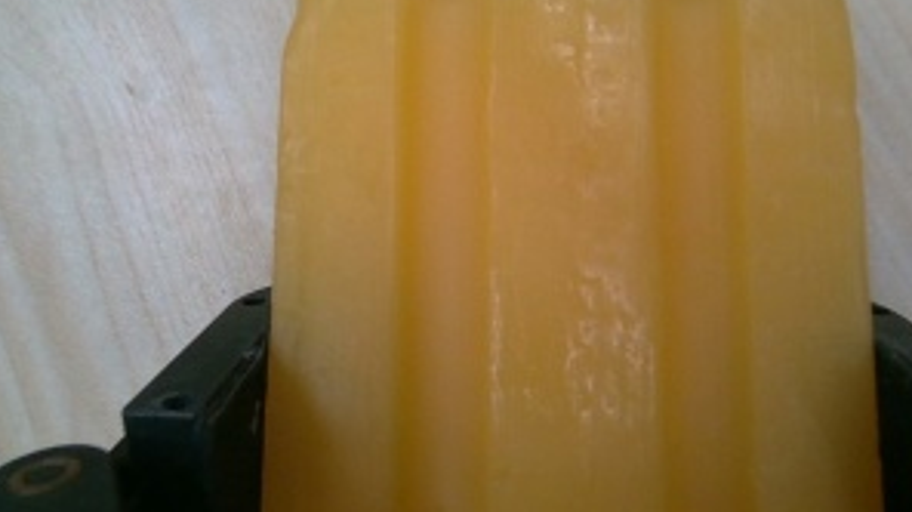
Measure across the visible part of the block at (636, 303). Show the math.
True size: about 6.4 cm
Edge pixels: (275, 303), (867, 303)
Apparent size = 867 - 275 = 592 px
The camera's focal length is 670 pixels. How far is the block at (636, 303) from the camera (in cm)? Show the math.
Depth = focal length * true size / apparent size = 670 * 6.4 / 592 = 7.2 cm
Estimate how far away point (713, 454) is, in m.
0.070
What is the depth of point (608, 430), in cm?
6.8
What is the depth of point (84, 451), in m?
0.064
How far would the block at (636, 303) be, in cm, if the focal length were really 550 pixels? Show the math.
Depth = focal length * true size / apparent size = 550 * 6.4 / 592 = 5.9 cm
